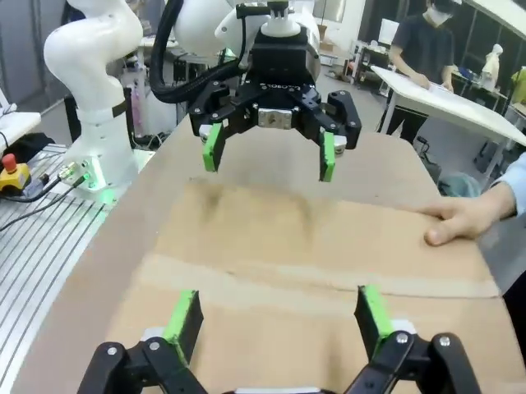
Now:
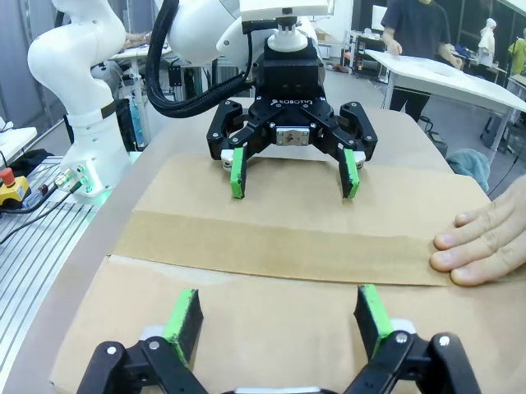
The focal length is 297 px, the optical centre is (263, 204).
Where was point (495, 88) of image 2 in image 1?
[492, 116]
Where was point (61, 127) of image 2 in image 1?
[59, 108]
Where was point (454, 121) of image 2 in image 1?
[450, 141]
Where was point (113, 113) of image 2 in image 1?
[123, 112]
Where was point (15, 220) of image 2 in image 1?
[14, 207]
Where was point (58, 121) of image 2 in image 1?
[57, 101]
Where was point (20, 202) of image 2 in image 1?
[21, 190]
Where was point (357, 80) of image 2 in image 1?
[357, 91]
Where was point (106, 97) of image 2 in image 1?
[118, 96]
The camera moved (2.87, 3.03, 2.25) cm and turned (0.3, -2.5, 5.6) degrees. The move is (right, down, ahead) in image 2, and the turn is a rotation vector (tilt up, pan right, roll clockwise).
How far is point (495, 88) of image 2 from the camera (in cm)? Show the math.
In image 1: (492, 116)
Lens distortion: too large to triangulate
Depth by eye ≈ 139.5 cm
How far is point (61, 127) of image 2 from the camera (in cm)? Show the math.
In image 1: (59, 108)
Lens distortion: too large to triangulate
Depth by eye ≈ 257.5 cm
